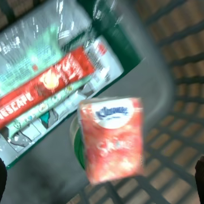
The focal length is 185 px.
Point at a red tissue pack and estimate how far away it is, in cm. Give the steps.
Position in the image: (111, 139)
Endpoints: (110, 97), (113, 179)
Span in the image = sqrt((113 - 110)^2 + (179 - 97)^2) = 82 px
True span: about 7.3 cm
Depth = focal length * true span / span in the image = 185 * 7.3 / 82 = 16.5 cm
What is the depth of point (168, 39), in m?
0.241
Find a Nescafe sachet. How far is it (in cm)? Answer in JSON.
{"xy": [28, 102], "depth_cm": 19.7}
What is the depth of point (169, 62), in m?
0.267
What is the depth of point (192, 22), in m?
0.198
